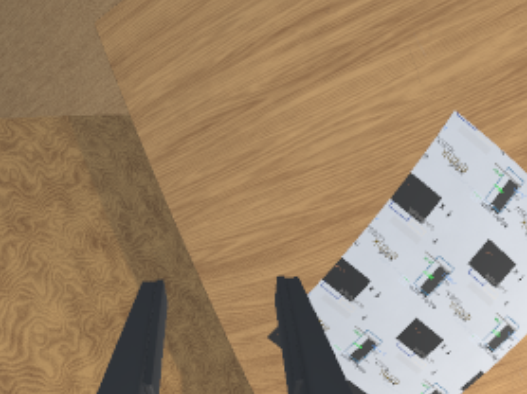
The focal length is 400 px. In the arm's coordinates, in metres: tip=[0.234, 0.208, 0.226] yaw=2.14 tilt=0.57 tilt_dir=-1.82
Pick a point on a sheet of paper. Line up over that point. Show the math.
Sheet of paper: pixel (446, 279)
Going straight down, the gripper lands at: (330, 175)
Error right in the picture: about 0.119 m
Error up in the picture: about -0.095 m
Picture right, in the arm's axes = (cos(yaw), sin(yaw)) = (cos(2.14), sin(2.14)) = (-0.539, 0.842)
Picture up, in the arm's axes = (-sin(yaw), cos(yaw)) = (-0.842, -0.539)
Move = error right * picture right + error up * picture up = 0.119 * (-0.539, 0.842) + (-0.095) * (-0.842, -0.539) = (0.016, 0.151) m
Target = tip + move = (0.234, 0.208) + (0.016, 0.151) = (0.250, 0.359) m
Length of the move = sqrt(0.016^2 + 0.151^2) = 0.152 m
Lined up to begin with (within 0.02 m)? 0.152 >= 0.02, so no
